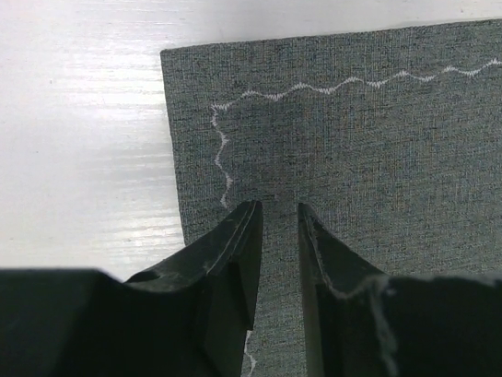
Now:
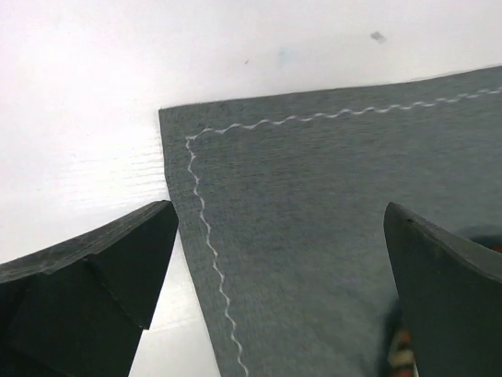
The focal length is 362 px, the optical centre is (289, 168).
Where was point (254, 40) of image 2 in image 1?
out of view
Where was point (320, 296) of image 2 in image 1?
hidden
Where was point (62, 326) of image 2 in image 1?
on the gripper
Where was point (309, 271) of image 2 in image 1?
hidden
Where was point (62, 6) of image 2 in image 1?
out of view
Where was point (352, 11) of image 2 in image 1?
out of view
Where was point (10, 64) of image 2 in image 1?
out of view
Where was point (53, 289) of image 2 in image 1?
on the gripper
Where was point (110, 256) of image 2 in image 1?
on the gripper
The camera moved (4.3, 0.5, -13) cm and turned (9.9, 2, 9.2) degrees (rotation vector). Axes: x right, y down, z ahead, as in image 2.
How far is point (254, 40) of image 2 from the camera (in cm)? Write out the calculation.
In image 1: out of view, so can't triangulate
Depth by eye ≈ 28.5 cm
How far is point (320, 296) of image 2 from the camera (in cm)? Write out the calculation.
In image 1: hidden, so can't triangulate
Depth by eye ≈ 31.2 cm
